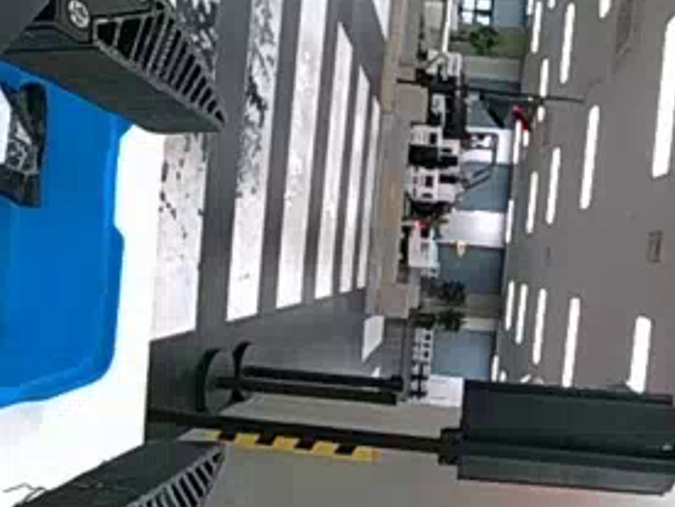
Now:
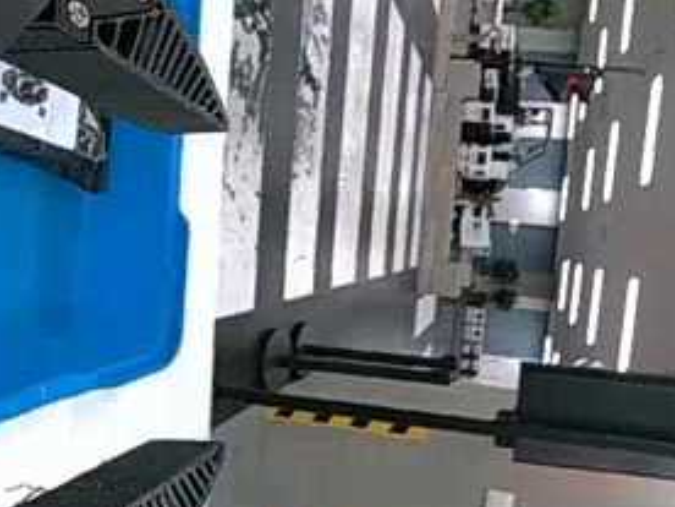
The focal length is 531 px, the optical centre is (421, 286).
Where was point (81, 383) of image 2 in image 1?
[7, 396]
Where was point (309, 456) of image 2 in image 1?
[251, 481]
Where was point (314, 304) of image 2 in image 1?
[258, 325]
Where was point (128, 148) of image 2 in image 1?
[62, 162]
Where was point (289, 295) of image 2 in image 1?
[232, 314]
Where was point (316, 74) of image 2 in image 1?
[262, 94]
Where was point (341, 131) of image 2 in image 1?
[287, 150]
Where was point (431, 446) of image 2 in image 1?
[378, 467]
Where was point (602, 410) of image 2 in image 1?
[542, 425]
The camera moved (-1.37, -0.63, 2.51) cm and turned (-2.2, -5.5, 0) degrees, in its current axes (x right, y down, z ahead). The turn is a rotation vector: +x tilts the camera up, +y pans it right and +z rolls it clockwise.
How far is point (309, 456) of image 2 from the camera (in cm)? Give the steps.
Same point in image 1: (251, 481)
Lens distortion: small
With the camera's turn undone = (251, 481) rotated by (2.2, 5.5, 0) degrees = (307, 454)
Shift in x = 307 - 309 = -2 px, too small to triangulate
Depth by eye ~ 254.7 cm
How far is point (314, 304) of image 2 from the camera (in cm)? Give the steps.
Same point in image 1: (258, 325)
Lens distortion: small
With the camera's turn undone = (258, 325) rotated by (2.2, 5.5, 0) degrees = (313, 304)
Shift in x = 313 - 314 = -1 px, too small to triangulate
Depth by eye ~ 315.0 cm
